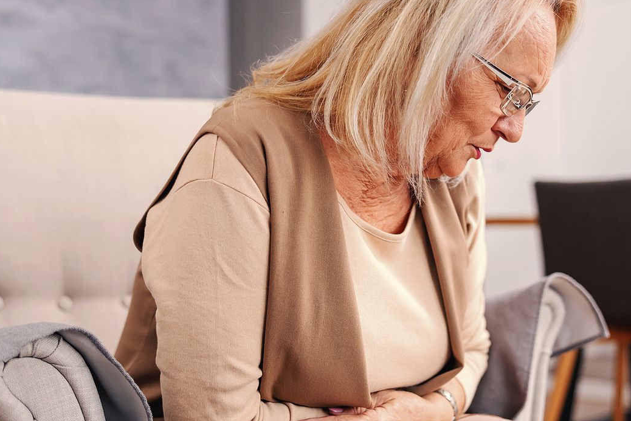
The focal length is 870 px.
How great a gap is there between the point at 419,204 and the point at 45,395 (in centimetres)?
55

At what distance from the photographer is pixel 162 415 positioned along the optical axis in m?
1.06

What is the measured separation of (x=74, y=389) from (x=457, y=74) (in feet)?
1.86

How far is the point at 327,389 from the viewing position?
1.00 metres

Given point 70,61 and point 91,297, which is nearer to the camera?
point 91,297

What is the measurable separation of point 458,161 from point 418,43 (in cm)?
17

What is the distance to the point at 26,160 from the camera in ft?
4.64

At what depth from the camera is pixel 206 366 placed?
922 mm

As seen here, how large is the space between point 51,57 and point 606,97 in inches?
128

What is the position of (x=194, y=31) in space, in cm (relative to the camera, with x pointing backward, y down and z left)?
(-390, -79, 53)

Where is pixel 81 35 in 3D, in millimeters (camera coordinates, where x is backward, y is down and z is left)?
(-3519, -690, 924)

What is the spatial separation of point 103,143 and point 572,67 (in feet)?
14.2

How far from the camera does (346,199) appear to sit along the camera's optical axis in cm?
112

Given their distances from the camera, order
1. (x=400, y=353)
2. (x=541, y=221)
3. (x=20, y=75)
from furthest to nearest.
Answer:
(x=20, y=75) > (x=541, y=221) > (x=400, y=353)

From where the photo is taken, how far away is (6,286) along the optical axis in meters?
1.38

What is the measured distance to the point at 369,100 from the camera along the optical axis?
1.04 metres

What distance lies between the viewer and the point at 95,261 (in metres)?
1.45

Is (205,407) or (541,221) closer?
(205,407)

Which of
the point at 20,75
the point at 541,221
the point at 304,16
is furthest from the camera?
the point at 304,16

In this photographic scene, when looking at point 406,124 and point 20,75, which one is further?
point 20,75

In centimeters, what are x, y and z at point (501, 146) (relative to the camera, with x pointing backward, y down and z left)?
(-472, -35, -101)

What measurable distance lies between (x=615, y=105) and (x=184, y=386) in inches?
185

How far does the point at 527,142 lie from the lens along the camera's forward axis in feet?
16.1
